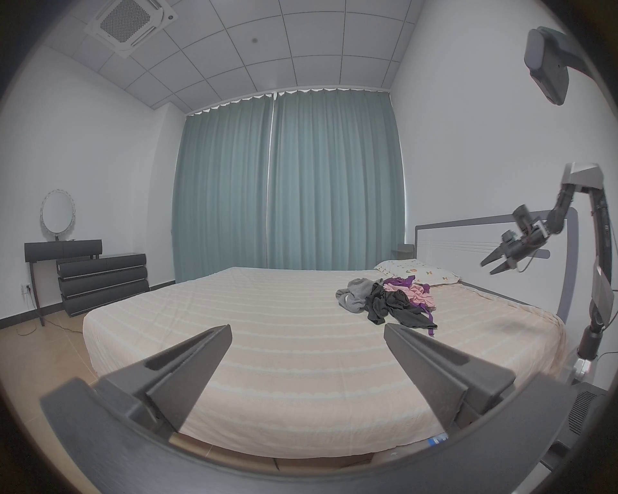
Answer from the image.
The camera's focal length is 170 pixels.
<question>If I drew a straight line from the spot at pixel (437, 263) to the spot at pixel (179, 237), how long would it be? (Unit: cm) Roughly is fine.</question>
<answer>approx 323 centimeters</answer>
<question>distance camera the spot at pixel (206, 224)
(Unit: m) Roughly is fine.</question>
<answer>Close to 2.10 meters.</answer>
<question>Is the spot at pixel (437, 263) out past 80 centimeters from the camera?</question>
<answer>yep</answer>
